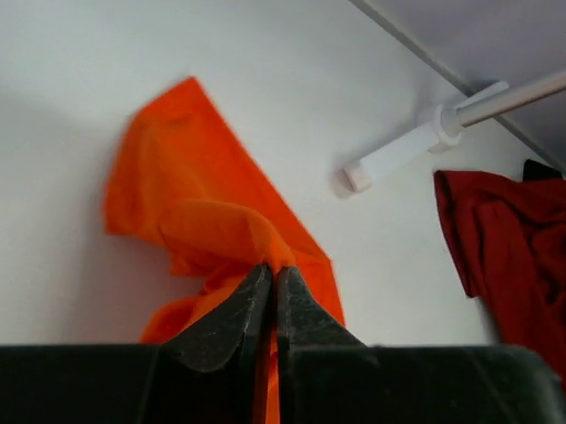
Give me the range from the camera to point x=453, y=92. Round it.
Approx. 58 cm
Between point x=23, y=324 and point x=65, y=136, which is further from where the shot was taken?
Point x=65, y=136
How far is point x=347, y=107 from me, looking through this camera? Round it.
Approx. 46 cm
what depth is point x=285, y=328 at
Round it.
Approx. 9 cm
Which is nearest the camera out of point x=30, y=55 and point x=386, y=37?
Point x=30, y=55
